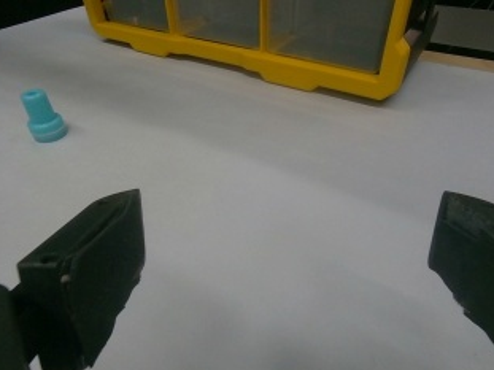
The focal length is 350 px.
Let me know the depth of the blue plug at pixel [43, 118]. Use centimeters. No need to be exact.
27 centimeters
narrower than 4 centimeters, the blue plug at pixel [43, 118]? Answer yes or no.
yes
